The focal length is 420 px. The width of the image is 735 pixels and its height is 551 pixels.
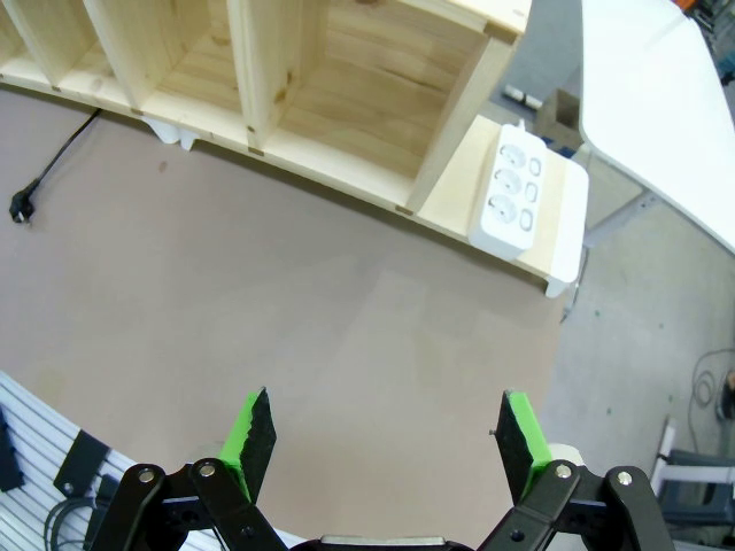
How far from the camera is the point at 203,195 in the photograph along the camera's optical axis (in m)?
0.51

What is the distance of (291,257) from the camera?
1.659 ft

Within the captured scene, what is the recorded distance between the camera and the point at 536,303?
0.54 meters

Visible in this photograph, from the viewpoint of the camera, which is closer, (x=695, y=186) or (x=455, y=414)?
(x=455, y=414)

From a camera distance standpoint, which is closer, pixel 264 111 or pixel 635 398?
pixel 264 111

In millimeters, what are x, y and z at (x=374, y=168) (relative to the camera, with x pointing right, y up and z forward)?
(7, 138, 480)

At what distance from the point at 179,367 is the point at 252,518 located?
0.42 m

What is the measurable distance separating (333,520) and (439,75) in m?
0.56

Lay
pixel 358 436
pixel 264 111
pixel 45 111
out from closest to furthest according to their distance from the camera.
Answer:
pixel 264 111 → pixel 358 436 → pixel 45 111

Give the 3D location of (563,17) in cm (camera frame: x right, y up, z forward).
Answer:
(87.4, 120.1, 144.6)

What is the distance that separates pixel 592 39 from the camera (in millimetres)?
781

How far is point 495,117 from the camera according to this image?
5.725 feet

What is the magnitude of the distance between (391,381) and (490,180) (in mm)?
269

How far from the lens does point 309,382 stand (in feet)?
1.53

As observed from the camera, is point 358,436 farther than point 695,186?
No

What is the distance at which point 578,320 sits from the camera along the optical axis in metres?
1.53

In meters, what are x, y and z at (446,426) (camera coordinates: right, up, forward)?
(0.094, -0.171, 0.477)

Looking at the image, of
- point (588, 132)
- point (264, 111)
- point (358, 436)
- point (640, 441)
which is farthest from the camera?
point (640, 441)

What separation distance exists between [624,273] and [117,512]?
200.1 centimetres

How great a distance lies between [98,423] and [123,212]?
275mm

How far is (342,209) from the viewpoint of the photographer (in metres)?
0.54

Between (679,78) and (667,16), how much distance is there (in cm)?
46.1

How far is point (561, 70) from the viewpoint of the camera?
1.68 meters
